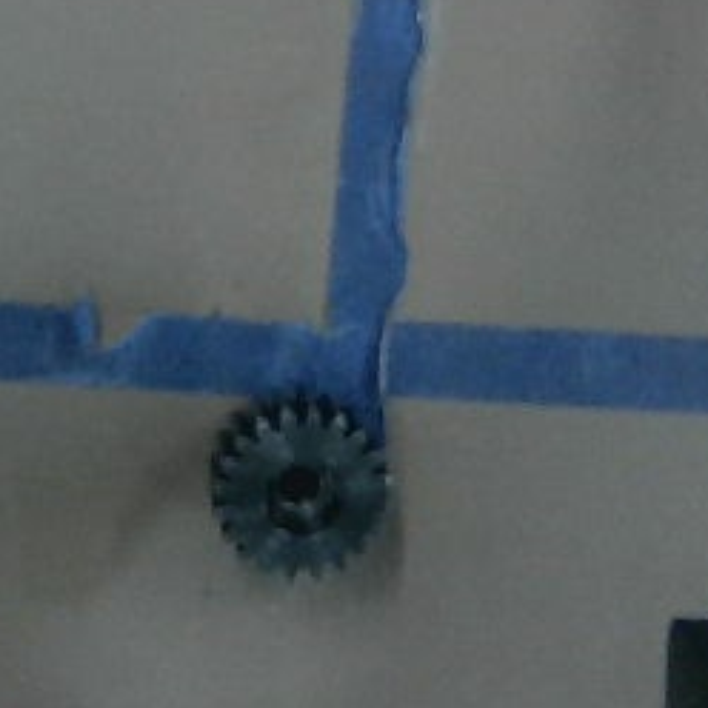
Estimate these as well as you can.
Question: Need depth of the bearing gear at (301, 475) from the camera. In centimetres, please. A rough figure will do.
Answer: 16 cm

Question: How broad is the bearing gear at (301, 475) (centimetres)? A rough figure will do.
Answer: 2 cm

